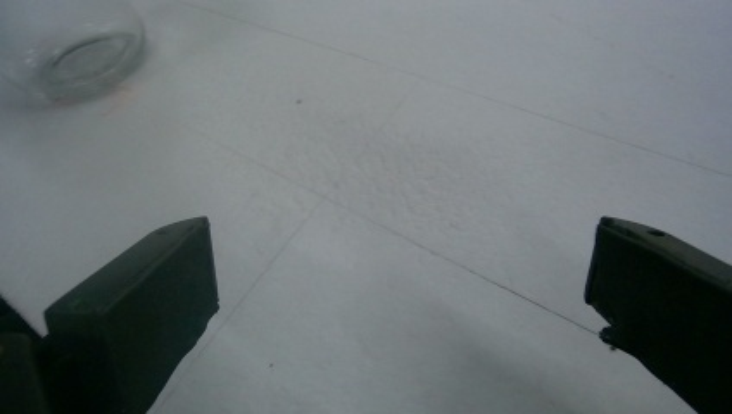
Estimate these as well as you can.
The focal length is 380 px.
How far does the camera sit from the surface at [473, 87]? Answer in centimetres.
20.4 centimetres

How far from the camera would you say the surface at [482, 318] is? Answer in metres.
0.137 metres

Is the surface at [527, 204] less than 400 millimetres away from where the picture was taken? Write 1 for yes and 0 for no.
1

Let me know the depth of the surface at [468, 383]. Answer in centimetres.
12.6 centimetres

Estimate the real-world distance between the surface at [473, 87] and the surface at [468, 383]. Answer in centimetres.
14.9 centimetres

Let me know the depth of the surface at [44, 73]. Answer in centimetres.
24.4 centimetres

